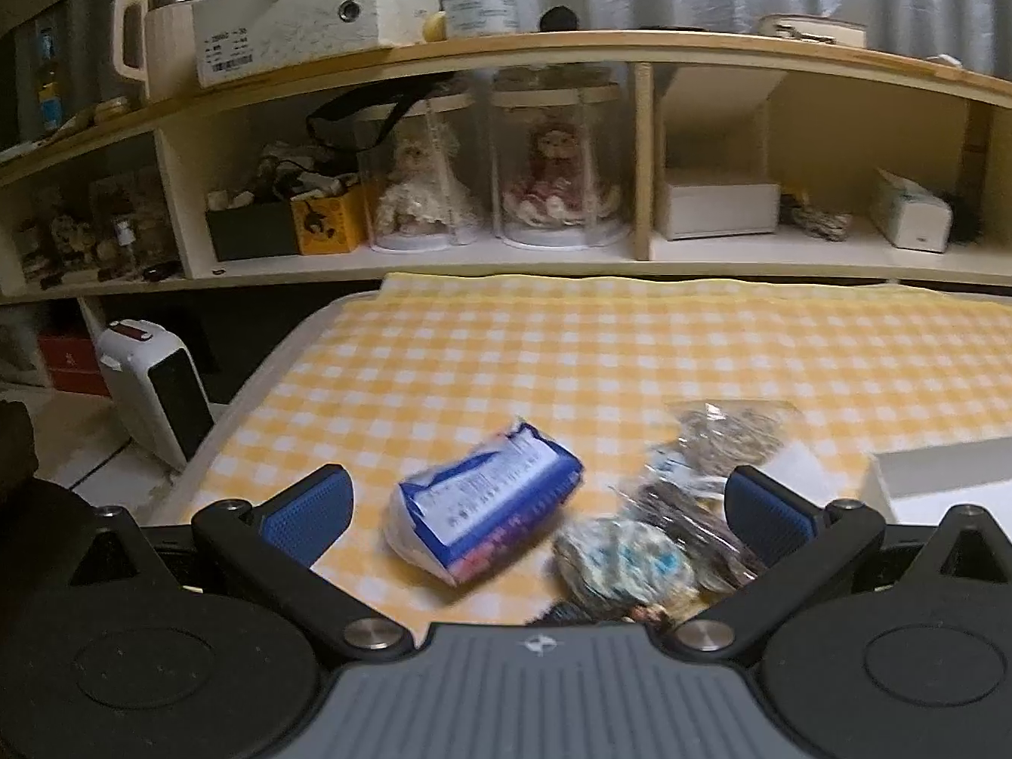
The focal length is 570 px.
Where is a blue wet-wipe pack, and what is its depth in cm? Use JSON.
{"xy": [454, 518], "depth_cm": 34.4}
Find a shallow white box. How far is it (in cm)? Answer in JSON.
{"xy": [1007, 477], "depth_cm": 36.0}
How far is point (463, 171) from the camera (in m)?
0.786
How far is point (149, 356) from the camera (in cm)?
65.0
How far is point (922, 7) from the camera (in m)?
0.719
